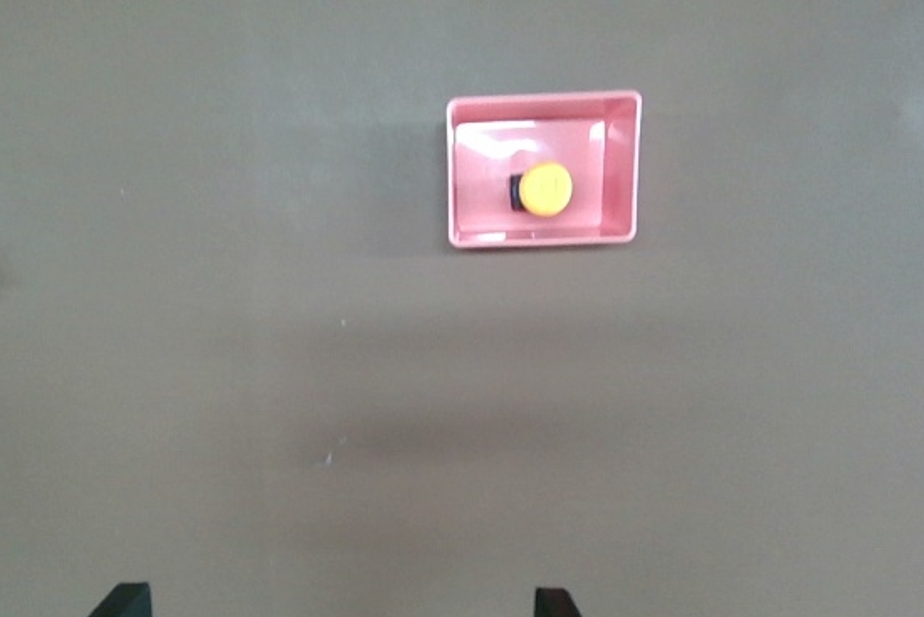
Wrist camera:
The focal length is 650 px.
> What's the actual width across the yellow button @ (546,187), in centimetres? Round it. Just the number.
4
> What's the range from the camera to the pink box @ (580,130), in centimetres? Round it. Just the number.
55
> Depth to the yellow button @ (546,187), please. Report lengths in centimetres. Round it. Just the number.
49
